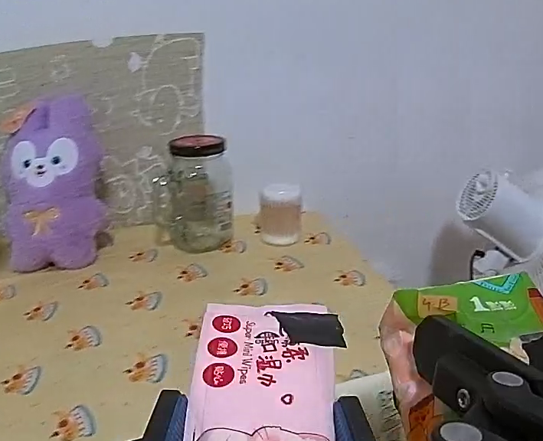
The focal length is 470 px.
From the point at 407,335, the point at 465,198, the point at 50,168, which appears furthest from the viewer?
the point at 465,198

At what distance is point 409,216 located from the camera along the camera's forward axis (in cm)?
83.8

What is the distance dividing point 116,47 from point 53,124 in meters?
0.137

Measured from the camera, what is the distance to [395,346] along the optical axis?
0.139 m

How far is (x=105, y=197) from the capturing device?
663 millimetres

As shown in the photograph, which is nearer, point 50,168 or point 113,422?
point 113,422

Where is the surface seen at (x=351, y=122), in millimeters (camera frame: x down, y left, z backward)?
(-158, -127, -741)

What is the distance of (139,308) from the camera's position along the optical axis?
0.480 meters

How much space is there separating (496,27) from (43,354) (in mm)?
874

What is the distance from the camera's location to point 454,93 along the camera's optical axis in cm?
77.6

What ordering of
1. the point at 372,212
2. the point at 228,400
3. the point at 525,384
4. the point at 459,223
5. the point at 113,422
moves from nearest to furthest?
the point at 525,384
the point at 228,400
the point at 113,422
the point at 372,212
the point at 459,223

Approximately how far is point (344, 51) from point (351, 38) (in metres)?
0.024

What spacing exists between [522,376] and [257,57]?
2.095 feet

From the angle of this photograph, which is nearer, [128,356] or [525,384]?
[525,384]

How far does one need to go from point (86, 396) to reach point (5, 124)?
1.307ft

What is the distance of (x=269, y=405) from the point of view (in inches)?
4.51

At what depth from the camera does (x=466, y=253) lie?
0.917 metres

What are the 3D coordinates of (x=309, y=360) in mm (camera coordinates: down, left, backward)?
(39, -11, -127)

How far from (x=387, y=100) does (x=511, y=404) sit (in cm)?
72.3

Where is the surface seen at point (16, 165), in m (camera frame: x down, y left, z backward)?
(-0.078, 0.321, -0.536)

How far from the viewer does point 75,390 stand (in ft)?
1.170

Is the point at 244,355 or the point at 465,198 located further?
the point at 465,198

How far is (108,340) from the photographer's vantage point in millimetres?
427
